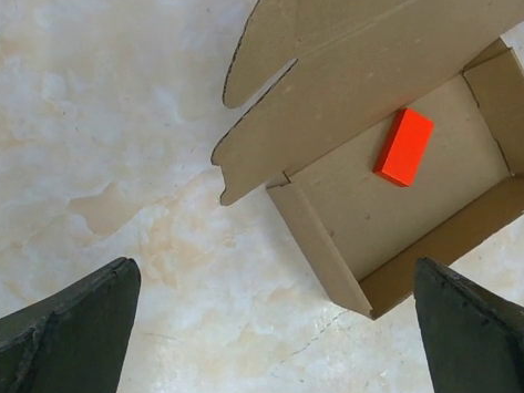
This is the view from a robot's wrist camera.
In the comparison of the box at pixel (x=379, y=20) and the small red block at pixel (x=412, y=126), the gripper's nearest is the box.
